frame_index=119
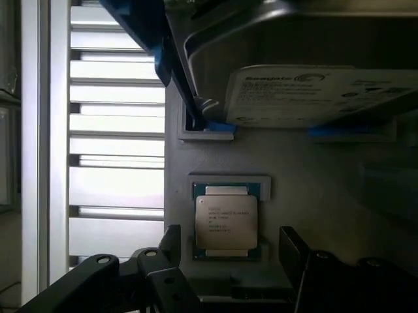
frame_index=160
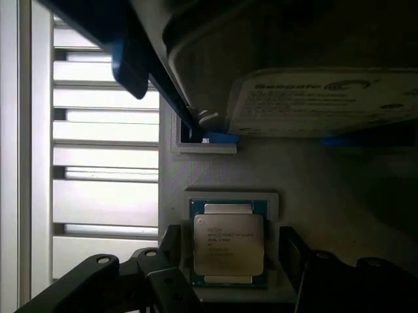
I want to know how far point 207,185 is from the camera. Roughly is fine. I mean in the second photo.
approx. 0.16 meters
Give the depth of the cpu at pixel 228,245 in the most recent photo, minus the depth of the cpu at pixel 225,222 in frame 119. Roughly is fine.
-0.02 meters
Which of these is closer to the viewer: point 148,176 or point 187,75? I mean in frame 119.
point 187,75
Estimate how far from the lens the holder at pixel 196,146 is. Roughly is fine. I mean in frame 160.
approx. 0.13 meters
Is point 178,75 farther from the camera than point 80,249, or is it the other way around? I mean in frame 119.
point 80,249
